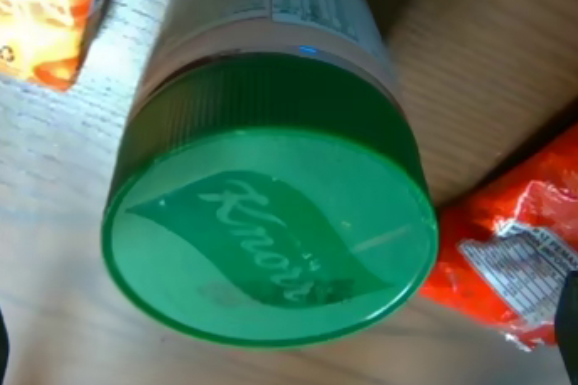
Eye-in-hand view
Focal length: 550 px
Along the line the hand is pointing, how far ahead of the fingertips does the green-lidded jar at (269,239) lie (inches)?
0.6 inches.
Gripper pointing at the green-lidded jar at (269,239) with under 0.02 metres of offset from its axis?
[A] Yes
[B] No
A
